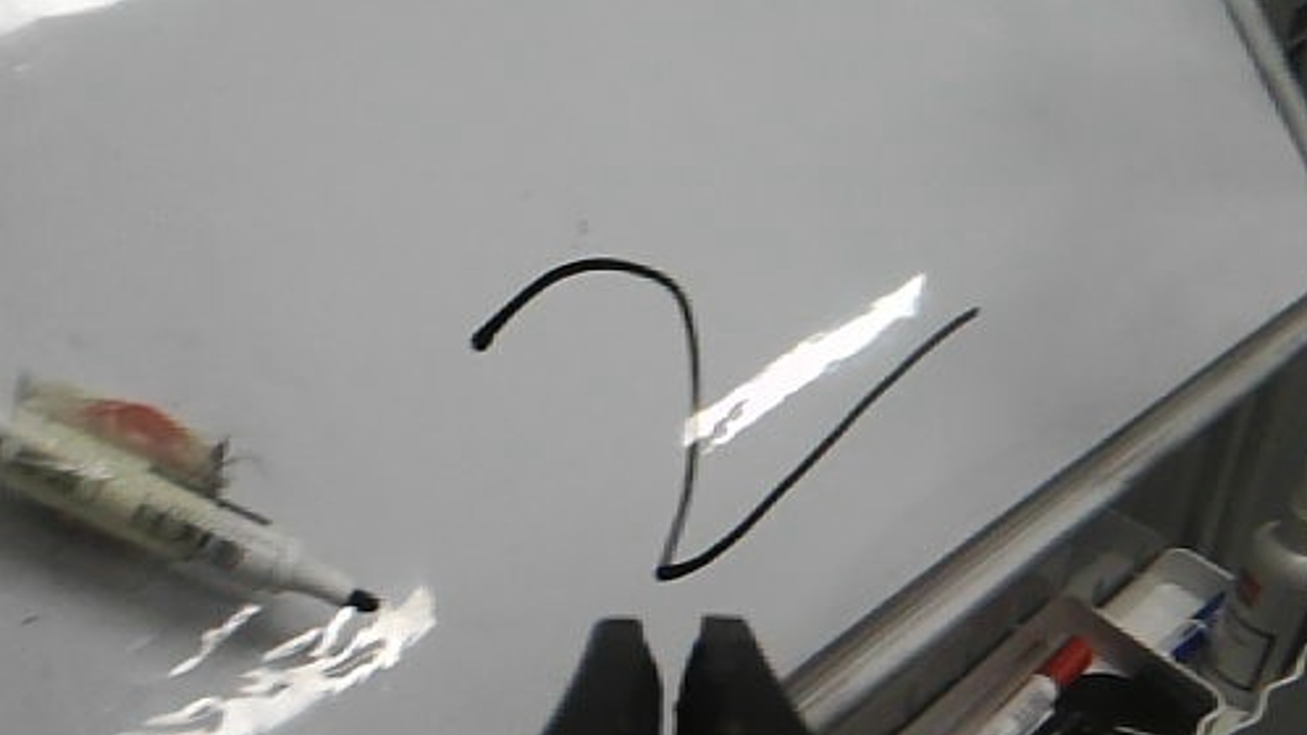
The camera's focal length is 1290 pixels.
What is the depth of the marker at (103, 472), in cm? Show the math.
Actual size ≈ 1.7 cm
Endpoints: (83, 522), (115, 444)
Size in pixels = √((115 − 83)² + (522 − 444)²) = 84 px
Distance from the camera = focal length × actual size ÷ size in pixels = 1290 × 1.7 ÷ 84 = 26.1 cm
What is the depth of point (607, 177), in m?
0.379
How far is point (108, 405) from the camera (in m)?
0.293
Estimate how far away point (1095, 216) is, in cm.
49.5
